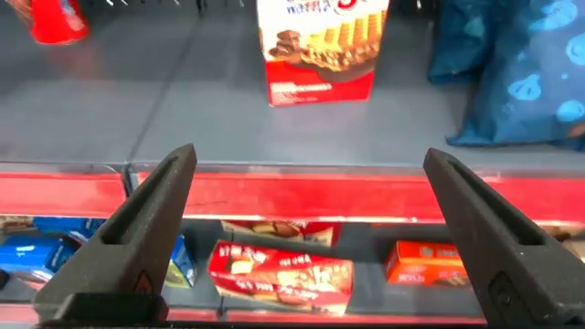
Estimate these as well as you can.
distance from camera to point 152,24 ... 17 inches
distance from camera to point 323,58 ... 10 inches
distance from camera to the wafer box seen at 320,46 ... 10 inches
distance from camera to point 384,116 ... 11 inches
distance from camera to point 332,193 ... 9 inches
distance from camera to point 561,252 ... 3 inches
